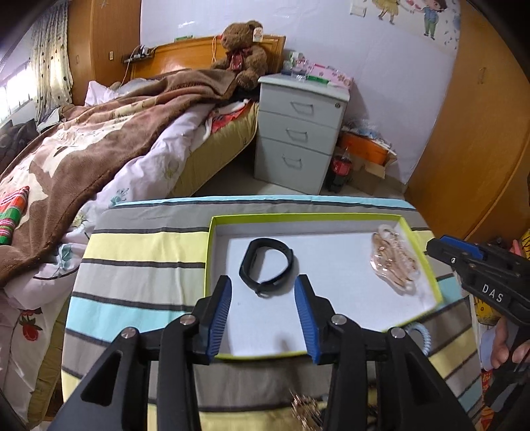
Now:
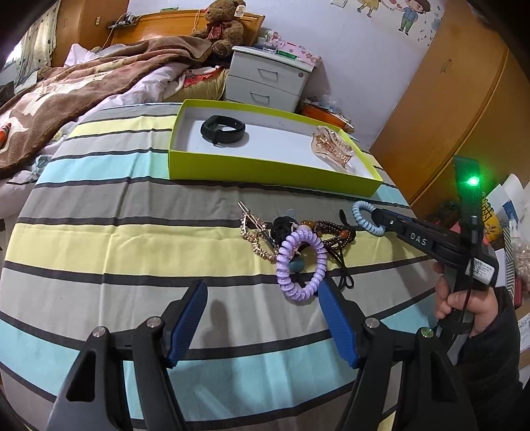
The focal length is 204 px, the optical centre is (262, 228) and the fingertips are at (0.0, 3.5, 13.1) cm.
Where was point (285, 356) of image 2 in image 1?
out of view
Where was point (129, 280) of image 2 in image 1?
out of view
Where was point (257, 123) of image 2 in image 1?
[306, 231]
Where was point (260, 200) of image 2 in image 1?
[312, 373]
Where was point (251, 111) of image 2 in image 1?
[298, 220]
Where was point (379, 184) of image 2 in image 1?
[440, 306]
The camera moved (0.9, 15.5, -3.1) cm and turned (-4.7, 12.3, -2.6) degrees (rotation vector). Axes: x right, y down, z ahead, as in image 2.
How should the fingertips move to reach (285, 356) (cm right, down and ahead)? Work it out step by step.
Match in image 1: out of view, so can't triangulate
Depth by eye ≈ 12.3 cm
Right of the camera ≈ 1.6 cm
Down from the camera ≈ 9.0 cm
From the fingertips = (right, down, depth) - fingertips = (1.6, 9.0, 12.3) - (0.0, 3.5, 13.1) = (1.6, 5.5, -0.8) cm
Is that point where the fingertips would close? no
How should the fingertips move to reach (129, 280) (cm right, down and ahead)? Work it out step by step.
Match in image 1: out of view, so can't triangulate
Depth by eye ≈ 12.2 cm
Right of the camera ≈ -9.6 cm
Down from the camera ≈ 3.8 cm
From the fingertips = (right, down, depth) - fingertips = (-9.6, 3.8, 12.2) - (0.0, 3.5, 13.1) = (-9.6, 0.3, -0.9) cm
Is that point where the fingertips would close? no
